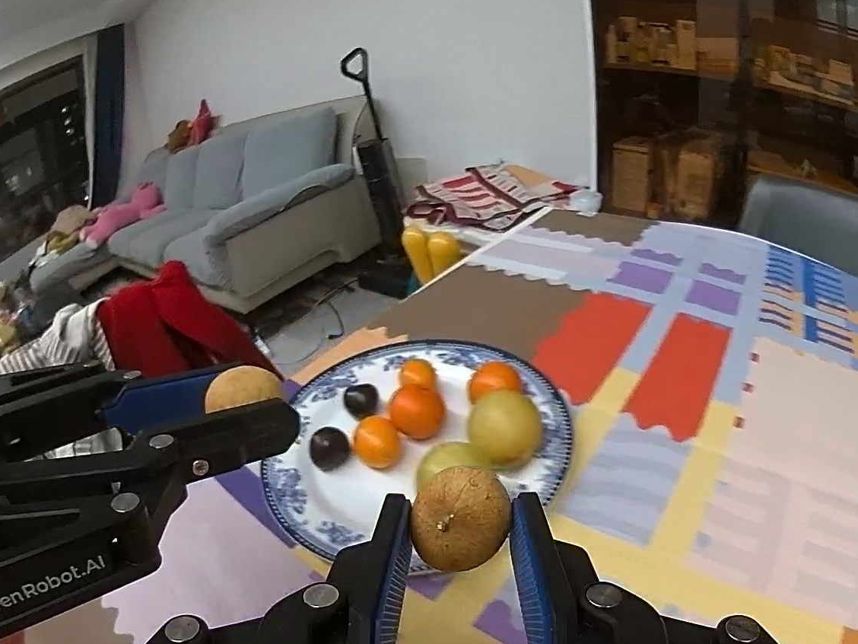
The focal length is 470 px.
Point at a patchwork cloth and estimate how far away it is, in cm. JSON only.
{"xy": [802, 449], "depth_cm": 28.1}
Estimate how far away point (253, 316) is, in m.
2.059
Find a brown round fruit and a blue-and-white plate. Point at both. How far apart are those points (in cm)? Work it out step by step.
Brown round fruit: pixel (463, 508), depth ≈ 11.1 cm
Blue-and-white plate: pixel (328, 511), depth ≈ 27.9 cm
Gap across the image ≈ 9.8 cm
Depth gap = 27.9 - 11.1 = 16.8 cm
Straight-line distance = √(gap across the image² + depth gap²) = √(9.8² + 16.8²) = 19.4 cm
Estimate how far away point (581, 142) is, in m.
1.492
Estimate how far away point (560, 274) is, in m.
0.524
